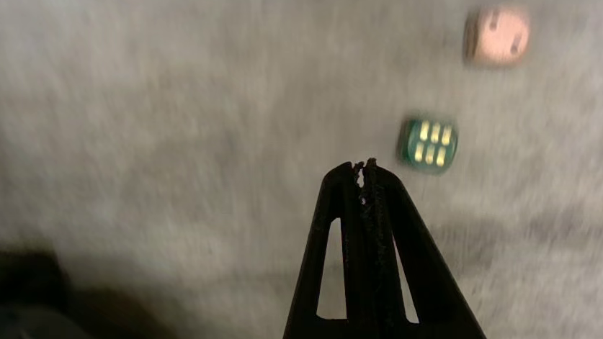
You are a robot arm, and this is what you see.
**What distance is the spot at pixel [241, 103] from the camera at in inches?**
The depth is 19.0 in.

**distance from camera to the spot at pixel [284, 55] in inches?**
That's 18.6 in.

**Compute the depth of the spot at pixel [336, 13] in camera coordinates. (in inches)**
About 18.3 in.

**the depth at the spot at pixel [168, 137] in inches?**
I'd say 19.4 in.

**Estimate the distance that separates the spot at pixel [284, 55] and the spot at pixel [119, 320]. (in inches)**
About 13.6 in apart.

